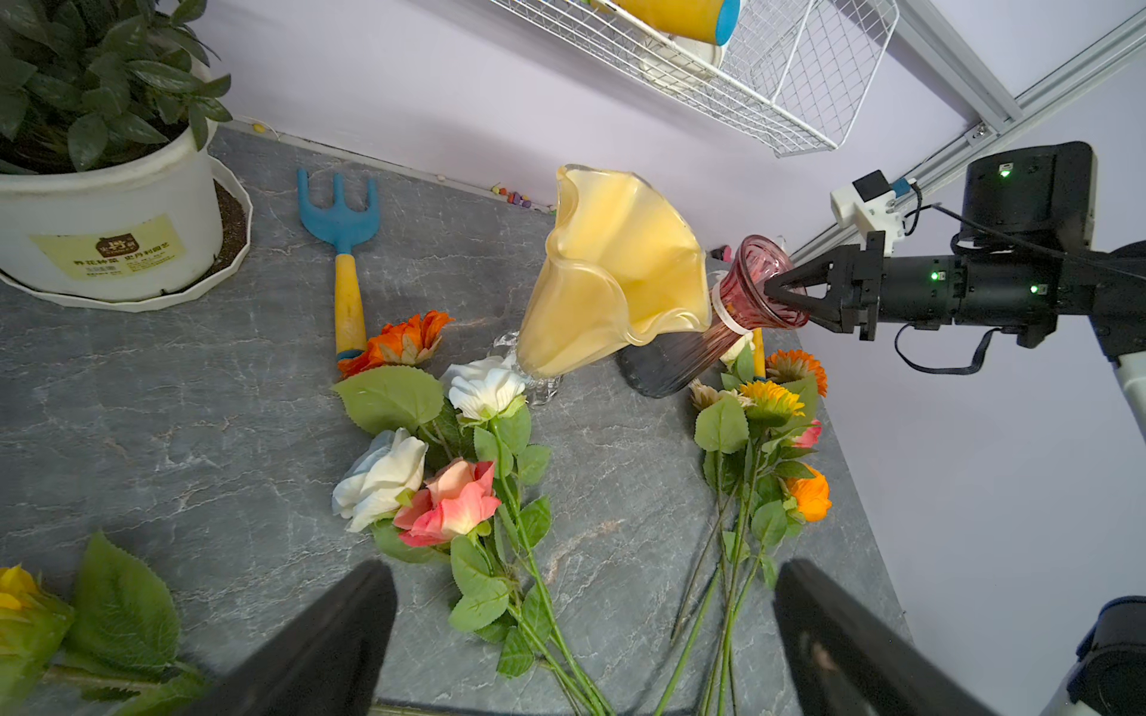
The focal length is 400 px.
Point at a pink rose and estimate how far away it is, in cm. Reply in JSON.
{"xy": [455, 503], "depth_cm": 31.9}
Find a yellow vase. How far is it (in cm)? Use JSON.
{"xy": [627, 234], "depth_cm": 34.7}
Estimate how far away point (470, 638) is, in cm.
34.2
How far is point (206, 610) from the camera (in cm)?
27.5
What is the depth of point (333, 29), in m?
0.39
